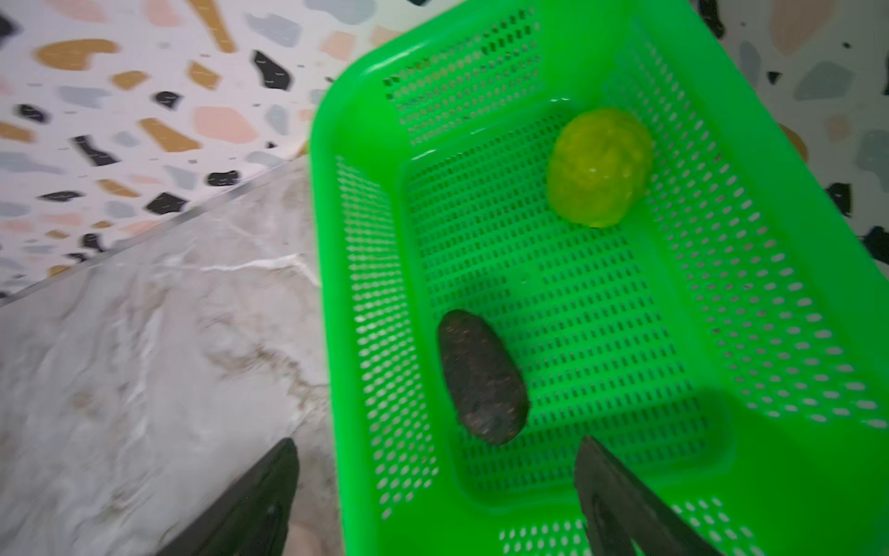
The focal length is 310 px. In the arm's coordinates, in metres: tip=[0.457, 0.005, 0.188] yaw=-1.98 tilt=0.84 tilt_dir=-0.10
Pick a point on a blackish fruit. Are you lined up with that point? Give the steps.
Blackish fruit: at (484, 376)
Going straight down, the gripper lands at: (490, 417)
Offset right in the picture ~ -0.003 m
Offset up in the picture ~ 0.023 m
Picture right, in the arm's axes = (cos(yaw), sin(yaw)) = (cos(-1.98), sin(-1.98)) = (-0.398, -0.917)
Picture up, in the arm's axes = (-sin(yaw), cos(yaw)) = (0.917, -0.398)
Move = offset right * picture right + offset up * picture up = -0.003 * (-0.398, -0.917) + 0.023 * (0.917, -0.398) = (0.022, -0.006) m
Target = tip + move = (0.457, 0.005) + (0.022, -0.006) = (0.479, -0.001) m
Distance to move = sqrt(0.022**2 + (-0.006)**2) = 0.023 m
Lined up (within 0.02 m)? 0.023 >= 0.02, so no
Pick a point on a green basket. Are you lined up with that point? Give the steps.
Green basket: at (337, 192)
Going straight down, the gripper lands at: (490, 417)
Offset right in the picture ~ -0.104 m
Offset up in the picture ~ 0.149 m
Picture right, in the arm's axes = (cos(yaw), sin(yaw)) = (cos(-1.98), sin(-1.98)) = (-0.398, -0.917)
Picture up, in the arm's axes = (-sin(yaw), cos(yaw)) = (0.917, -0.398)
Move = offset right * picture right + offset up * picture up = -0.104 * (-0.398, -0.917) + 0.149 * (0.917, -0.398) = (0.178, 0.036) m
Target = tip + move = (0.457, 0.005) + (0.178, 0.036) = (0.635, 0.041) m
Distance to move = sqrt(0.178**2 + 0.036**2) = 0.182 m
Lined up (within 0.02 m)? 0.182 >= 0.02, so no
